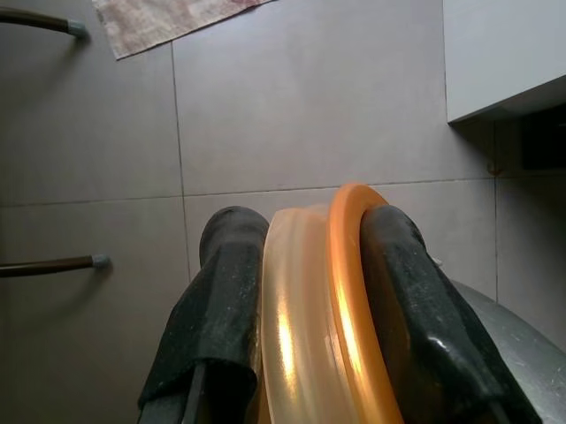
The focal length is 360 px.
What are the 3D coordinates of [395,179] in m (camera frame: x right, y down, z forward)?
(0.200, -0.062, 0.662)

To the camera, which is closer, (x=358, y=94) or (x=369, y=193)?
(x=369, y=193)

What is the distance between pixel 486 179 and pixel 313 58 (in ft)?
1.290

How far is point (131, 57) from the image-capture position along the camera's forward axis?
0.656 m

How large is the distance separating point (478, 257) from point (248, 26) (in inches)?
23.96

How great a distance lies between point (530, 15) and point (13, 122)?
91.9 centimetres

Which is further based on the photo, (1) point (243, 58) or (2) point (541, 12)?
(1) point (243, 58)

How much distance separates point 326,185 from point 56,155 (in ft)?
1.826

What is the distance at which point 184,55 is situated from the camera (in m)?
0.651

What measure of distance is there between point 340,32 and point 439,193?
35.0 cm

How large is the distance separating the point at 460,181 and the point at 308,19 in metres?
0.410

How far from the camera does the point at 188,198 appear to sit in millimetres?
670

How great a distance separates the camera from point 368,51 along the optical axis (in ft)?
2.118

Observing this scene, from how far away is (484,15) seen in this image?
51.6 centimetres

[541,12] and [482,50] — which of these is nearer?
[541,12]

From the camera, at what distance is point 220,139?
66.1 centimetres

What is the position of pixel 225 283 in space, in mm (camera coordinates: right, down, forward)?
(-11, 13, 63)

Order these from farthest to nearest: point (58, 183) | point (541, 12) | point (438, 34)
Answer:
point (58, 183)
point (438, 34)
point (541, 12)

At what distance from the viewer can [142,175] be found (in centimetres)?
67.4

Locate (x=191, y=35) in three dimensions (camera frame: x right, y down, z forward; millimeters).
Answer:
(-178, -327, 649)

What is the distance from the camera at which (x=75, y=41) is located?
661 mm

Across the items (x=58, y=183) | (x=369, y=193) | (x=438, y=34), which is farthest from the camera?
(x=58, y=183)

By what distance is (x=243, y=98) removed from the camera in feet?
2.150
